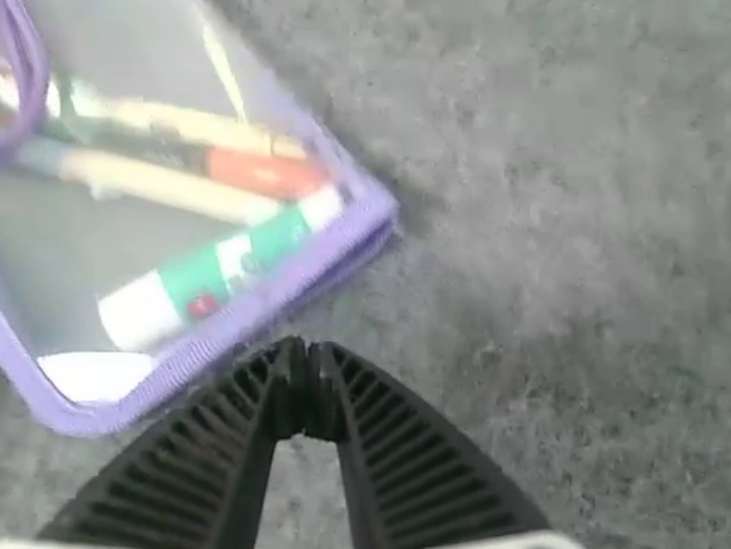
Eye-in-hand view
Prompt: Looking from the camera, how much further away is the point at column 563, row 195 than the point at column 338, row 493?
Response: 2.9cm

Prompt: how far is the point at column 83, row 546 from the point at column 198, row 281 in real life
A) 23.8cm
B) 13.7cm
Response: B) 13.7cm

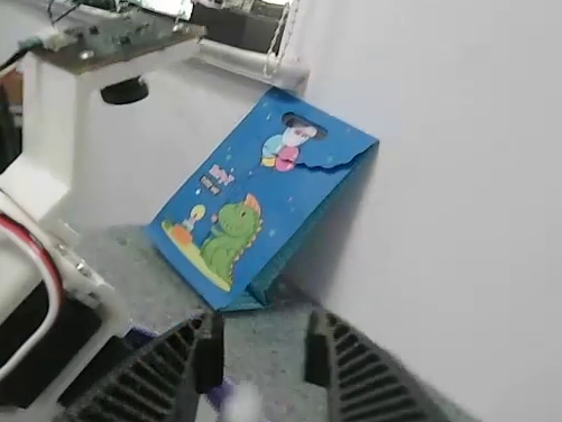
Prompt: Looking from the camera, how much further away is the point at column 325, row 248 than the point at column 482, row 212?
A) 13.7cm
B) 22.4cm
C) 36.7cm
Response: A) 13.7cm

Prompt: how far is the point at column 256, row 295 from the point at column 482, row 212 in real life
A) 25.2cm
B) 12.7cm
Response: A) 25.2cm

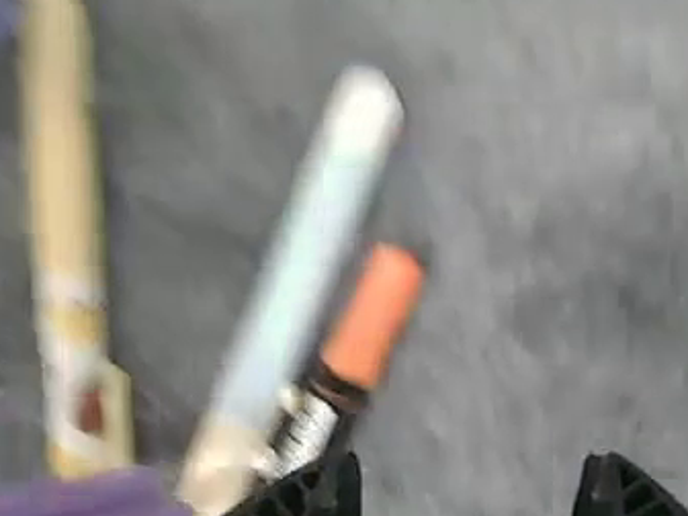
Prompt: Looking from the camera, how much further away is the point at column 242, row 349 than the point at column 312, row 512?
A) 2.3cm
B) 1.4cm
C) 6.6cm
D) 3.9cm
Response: C) 6.6cm

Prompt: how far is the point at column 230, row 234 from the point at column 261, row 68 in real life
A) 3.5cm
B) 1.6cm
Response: A) 3.5cm

